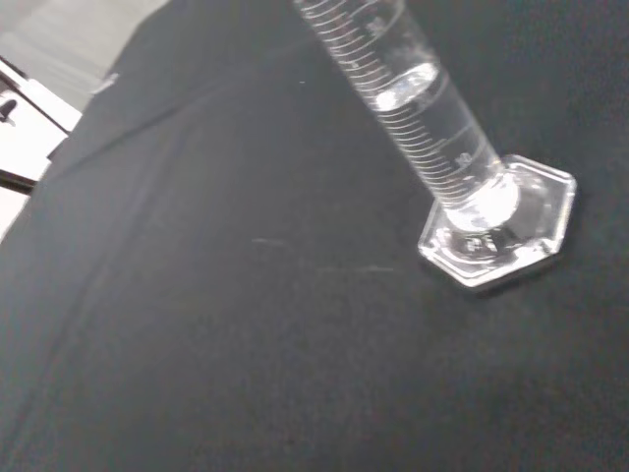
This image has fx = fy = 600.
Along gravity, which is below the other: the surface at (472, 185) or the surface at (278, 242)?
It's the surface at (278, 242).
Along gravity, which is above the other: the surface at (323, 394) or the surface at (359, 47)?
It's the surface at (359, 47).
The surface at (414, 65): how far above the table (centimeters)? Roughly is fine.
It's 8 centimetres up.
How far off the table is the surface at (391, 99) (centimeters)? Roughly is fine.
Its height is 8 centimetres.
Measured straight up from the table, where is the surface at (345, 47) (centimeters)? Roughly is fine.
It's 10 centimetres up.
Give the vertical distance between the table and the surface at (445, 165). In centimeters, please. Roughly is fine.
Its height is 5 centimetres.
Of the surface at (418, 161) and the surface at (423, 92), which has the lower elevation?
The surface at (418, 161) is lower.
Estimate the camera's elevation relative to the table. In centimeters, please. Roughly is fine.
It's 18 centimetres up.
